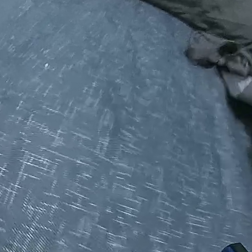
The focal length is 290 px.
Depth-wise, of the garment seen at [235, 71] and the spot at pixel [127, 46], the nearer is the spot at pixel [127, 46].
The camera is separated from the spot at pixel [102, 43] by 0.33 m.
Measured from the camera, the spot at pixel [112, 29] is 0.36 m away.
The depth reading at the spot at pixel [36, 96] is 0.23 m.
